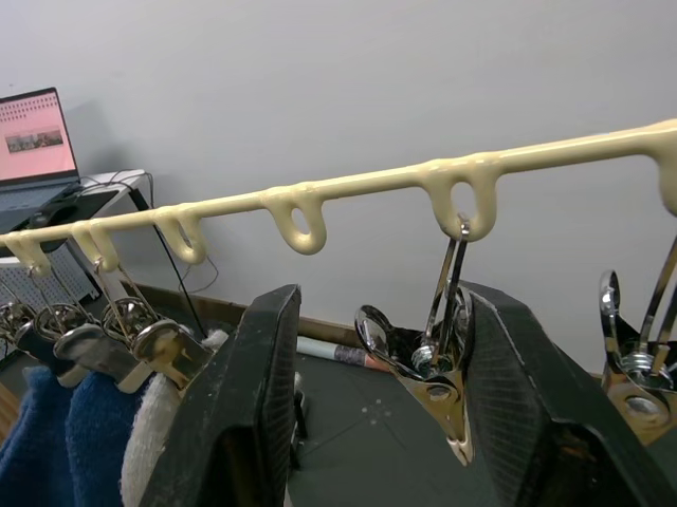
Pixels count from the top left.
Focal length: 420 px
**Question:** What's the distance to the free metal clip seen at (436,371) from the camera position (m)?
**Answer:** ~0.099 m

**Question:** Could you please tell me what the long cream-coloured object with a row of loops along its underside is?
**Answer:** A hanging rail for clips

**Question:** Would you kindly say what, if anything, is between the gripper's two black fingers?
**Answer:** A metal clip hanging from the cream rail is between the fingers, close to or touching the right one.

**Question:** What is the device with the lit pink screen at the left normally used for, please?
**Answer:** Computing tasks, such as browsing or typing

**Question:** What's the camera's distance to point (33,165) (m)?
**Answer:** ~1.021 m

